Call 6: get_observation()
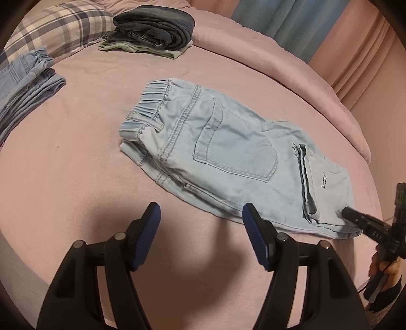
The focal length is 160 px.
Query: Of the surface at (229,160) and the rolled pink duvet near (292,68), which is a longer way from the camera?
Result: The rolled pink duvet near (292,68).
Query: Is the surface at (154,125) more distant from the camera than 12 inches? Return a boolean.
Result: False
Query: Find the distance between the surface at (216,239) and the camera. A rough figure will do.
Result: Roughly 5 inches.
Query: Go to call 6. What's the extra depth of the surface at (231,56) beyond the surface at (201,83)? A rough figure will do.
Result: Roughly 6 inches.
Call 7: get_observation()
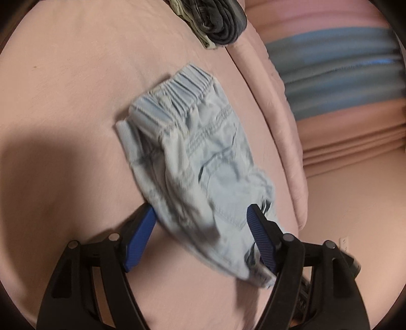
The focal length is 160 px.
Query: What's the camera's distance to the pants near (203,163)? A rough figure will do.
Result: Roughly 6 inches.
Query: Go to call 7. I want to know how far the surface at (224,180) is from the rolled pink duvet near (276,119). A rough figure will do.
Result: Roughly 19 inches.
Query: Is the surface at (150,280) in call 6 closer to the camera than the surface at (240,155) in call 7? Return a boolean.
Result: True
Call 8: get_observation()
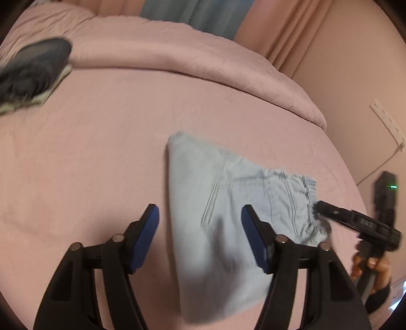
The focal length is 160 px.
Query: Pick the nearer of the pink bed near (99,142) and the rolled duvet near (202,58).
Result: The pink bed.
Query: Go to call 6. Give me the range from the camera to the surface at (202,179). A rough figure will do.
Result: Roughly 5 inches.
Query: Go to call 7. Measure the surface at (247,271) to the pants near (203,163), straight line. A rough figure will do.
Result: Roughly 7 inches.
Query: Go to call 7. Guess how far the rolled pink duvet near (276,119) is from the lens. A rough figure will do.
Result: Roughly 21 inches.
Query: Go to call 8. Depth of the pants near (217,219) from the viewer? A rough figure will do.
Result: Roughly 6 inches.
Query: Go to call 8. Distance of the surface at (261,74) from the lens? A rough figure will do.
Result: Roughly 19 inches.
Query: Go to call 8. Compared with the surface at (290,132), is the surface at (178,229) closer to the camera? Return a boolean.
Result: True
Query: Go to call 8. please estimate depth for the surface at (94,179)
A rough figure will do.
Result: Roughly 6 inches.
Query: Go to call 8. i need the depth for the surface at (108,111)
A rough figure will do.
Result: Roughly 9 inches.
